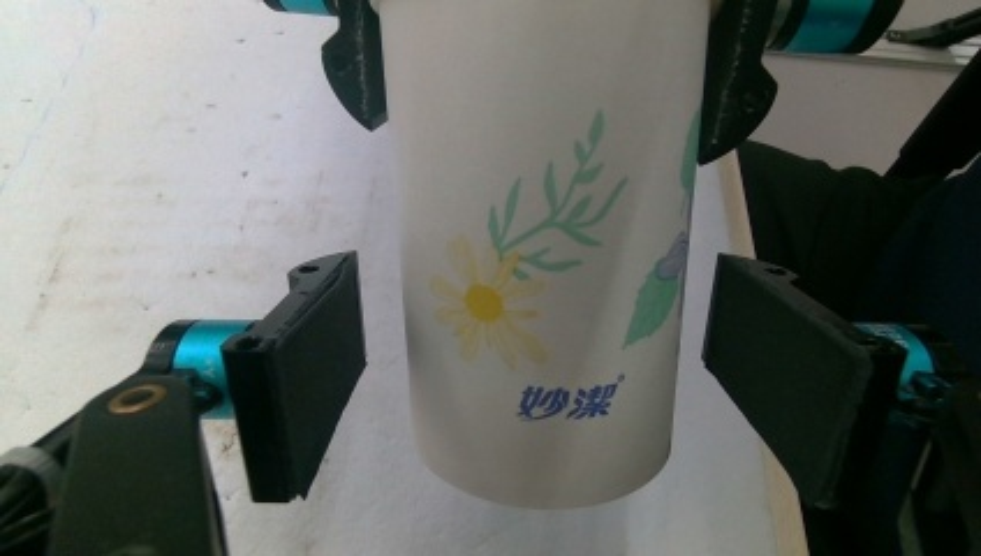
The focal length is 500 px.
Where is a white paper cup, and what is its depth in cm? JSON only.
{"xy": [547, 86], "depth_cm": 5.3}
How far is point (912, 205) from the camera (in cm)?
31.4
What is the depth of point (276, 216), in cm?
20.3
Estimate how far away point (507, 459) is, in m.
0.083
